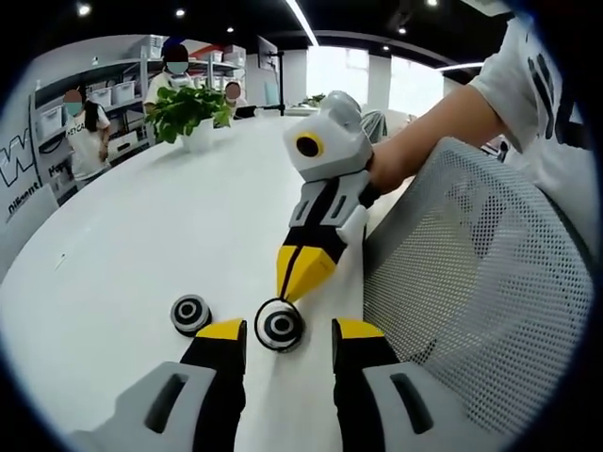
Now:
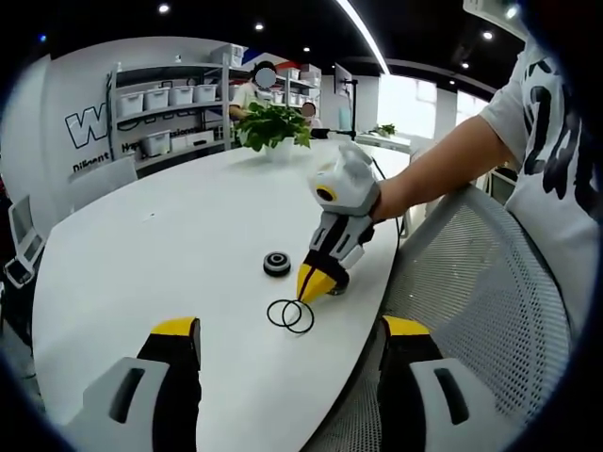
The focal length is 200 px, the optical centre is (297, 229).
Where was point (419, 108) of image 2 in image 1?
[351, 76]
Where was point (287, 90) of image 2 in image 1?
[210, 74]
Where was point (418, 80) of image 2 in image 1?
[349, 48]
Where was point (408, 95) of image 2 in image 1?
[338, 64]
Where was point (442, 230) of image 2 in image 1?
[430, 214]
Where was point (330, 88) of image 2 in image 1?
[254, 64]
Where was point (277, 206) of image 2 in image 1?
[190, 211]
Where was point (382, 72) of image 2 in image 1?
[310, 44]
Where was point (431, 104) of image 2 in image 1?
[363, 70]
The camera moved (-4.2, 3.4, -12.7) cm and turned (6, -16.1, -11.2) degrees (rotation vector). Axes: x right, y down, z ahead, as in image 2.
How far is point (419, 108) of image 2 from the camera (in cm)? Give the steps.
Same point in image 1: (351, 76)
Lens distortion: too large to triangulate
Depth ≈ 375.4 cm
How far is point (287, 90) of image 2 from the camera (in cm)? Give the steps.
Same point in image 1: (210, 74)
Lens distortion: too large to triangulate
Depth ≈ 299.2 cm
